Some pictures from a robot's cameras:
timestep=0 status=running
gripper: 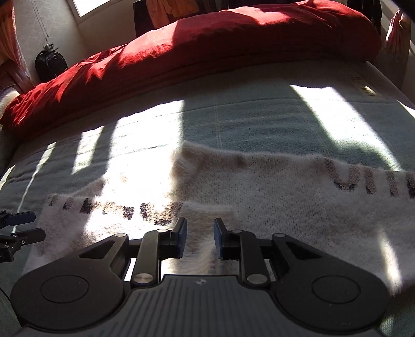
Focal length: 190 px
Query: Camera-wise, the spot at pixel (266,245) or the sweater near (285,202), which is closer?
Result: the spot at pixel (266,245)
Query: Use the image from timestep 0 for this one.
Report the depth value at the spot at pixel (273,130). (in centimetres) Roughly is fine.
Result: about 29 centimetres
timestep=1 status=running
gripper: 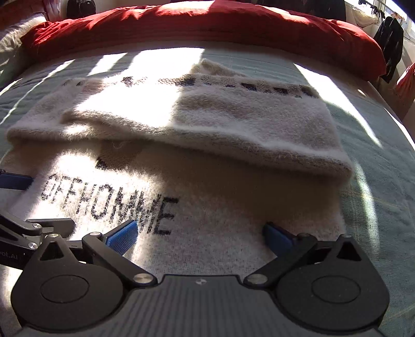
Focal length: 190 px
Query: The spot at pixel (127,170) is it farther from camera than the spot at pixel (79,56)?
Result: no
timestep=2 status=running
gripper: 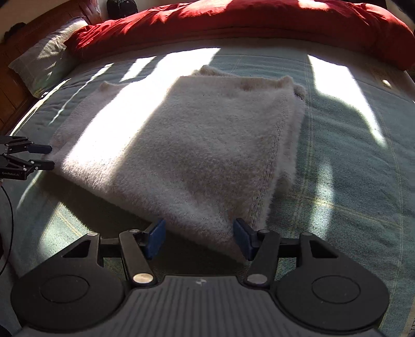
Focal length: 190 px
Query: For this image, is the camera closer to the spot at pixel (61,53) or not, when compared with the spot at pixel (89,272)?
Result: no
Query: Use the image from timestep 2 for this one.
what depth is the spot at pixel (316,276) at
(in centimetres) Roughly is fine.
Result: about 5 centimetres
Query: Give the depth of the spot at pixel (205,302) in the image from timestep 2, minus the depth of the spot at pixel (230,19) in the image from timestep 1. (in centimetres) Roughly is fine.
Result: -40 centimetres
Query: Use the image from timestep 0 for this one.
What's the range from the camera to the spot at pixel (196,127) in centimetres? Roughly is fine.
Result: about 34 centimetres
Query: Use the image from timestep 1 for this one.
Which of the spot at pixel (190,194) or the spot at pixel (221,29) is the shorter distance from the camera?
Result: the spot at pixel (190,194)
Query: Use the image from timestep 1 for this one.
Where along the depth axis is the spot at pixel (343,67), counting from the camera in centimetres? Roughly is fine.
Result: about 42 centimetres
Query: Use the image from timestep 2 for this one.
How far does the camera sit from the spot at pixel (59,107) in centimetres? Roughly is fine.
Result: about 42 centimetres
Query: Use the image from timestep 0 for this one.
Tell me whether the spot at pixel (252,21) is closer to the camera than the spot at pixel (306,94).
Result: no
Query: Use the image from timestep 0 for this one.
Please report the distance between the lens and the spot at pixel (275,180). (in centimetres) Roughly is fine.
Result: about 22 centimetres
